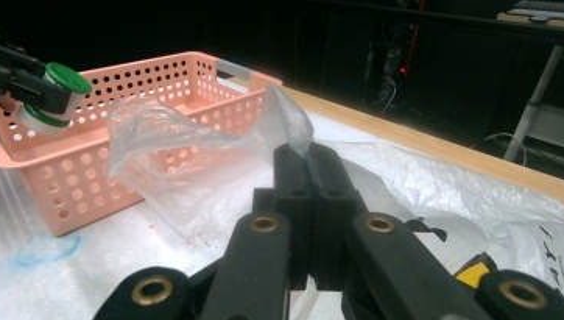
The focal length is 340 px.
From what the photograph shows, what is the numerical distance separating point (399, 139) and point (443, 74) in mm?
1470

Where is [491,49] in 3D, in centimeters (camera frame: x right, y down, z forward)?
(93.0, -49.1, 151.3)

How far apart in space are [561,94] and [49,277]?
5.544ft

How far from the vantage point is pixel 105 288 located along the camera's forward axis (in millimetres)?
254

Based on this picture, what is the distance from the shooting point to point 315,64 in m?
1.523

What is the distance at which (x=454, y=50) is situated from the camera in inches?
66.03

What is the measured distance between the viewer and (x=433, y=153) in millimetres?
470

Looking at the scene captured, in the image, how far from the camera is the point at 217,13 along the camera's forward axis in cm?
131.1

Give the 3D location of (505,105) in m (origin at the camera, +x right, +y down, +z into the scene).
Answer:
(0.983, -0.240, 1.500)

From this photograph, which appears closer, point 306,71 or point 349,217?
point 349,217

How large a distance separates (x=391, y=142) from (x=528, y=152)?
135.9cm

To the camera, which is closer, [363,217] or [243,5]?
[363,217]

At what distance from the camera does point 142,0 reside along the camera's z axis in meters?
1.048

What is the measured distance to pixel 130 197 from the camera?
32.9 centimetres

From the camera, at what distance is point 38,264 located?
0.888 ft

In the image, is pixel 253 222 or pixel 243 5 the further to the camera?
pixel 243 5

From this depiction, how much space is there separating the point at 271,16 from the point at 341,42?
1.091 feet

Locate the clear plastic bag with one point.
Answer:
(181, 156)
